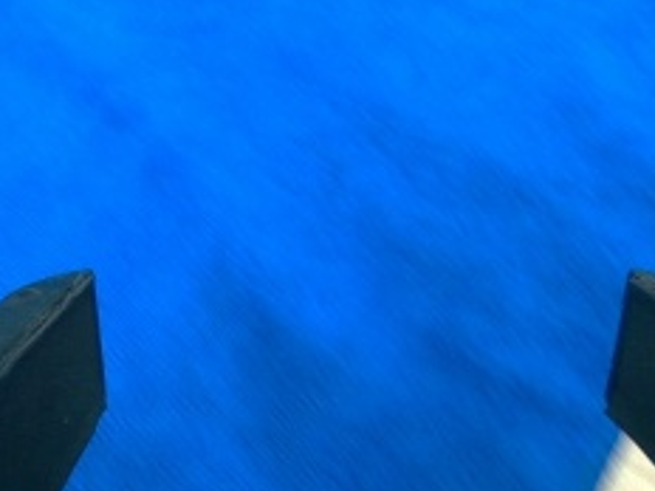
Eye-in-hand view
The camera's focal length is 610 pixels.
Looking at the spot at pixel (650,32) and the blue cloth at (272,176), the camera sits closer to the blue cloth at (272,176).
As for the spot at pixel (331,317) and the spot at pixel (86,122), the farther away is the spot at pixel (86,122).
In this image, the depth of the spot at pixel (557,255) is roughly 0.154 meters.
